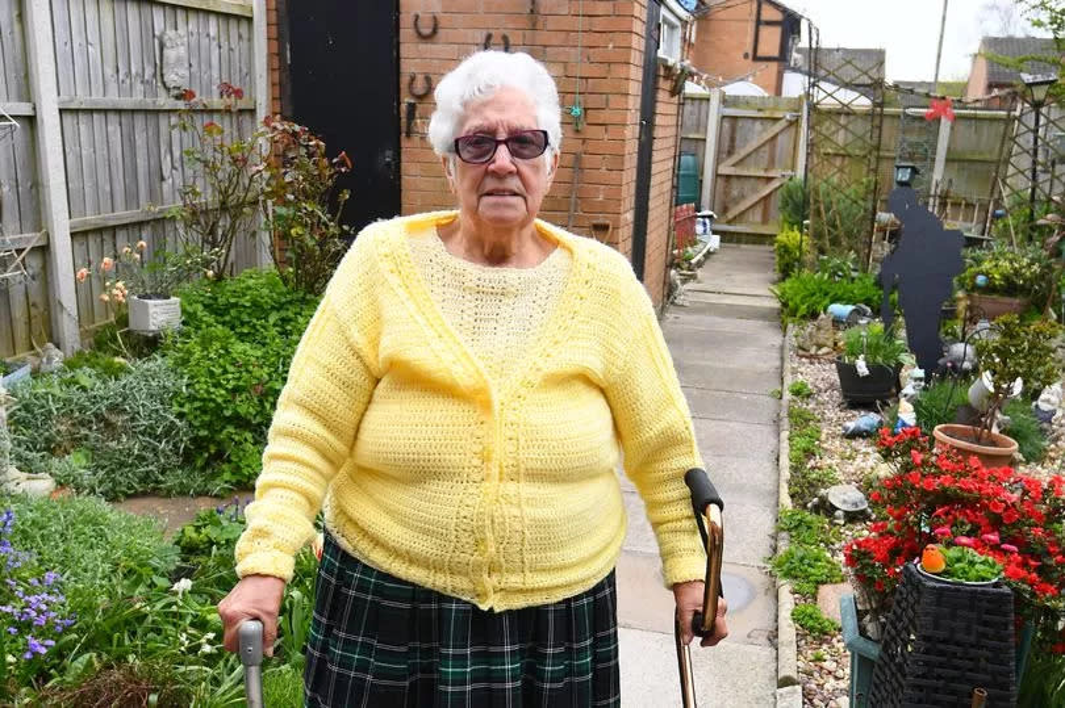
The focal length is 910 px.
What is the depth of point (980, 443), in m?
4.328
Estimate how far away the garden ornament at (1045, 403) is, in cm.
534.4
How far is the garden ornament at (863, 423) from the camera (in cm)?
539.5
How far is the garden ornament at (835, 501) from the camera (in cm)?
427.7
